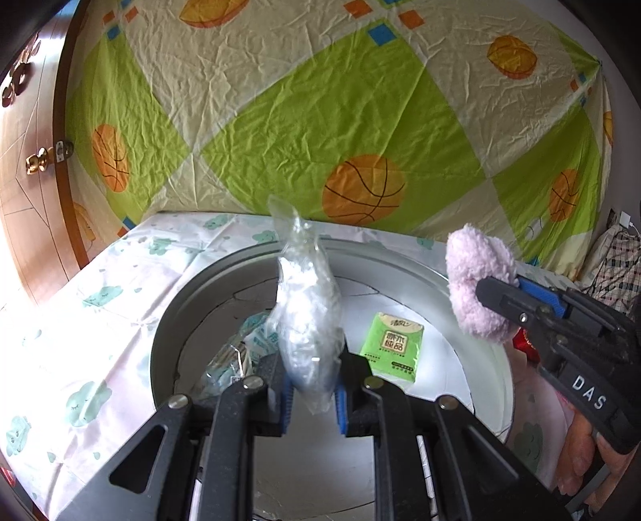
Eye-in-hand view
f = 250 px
Prompt: Estimate how far from the lens the spot at (423, 312) is. In m, please. Round it.
Response: 0.26

Prompt: Between the spot at (440, 110) and the spot at (190, 162), how much farther out is the latter? In m, please. Round it.
Response: 0.08

Prompt: Give the depth of the spot at (200, 364) relative to the camera. In m, please. Round it.
Response: 0.18

Prompt: What's the as-the-crow-flies distance from the spot at (450, 192) to the spot at (469, 237)? In m, please. Round it.
Response: 0.35

Prompt: What's the camera's distance to the spot at (328, 234)? In m, please. Round it.
Response: 0.44

Prompt: Now find how far the spot at (423, 312) is from the spot at (440, 110). In m, please. Round it.
Response: 0.34

Prompt: How far is the spot at (450, 192) from where the picture was taken? In m, please. Round it.
Response: 0.40

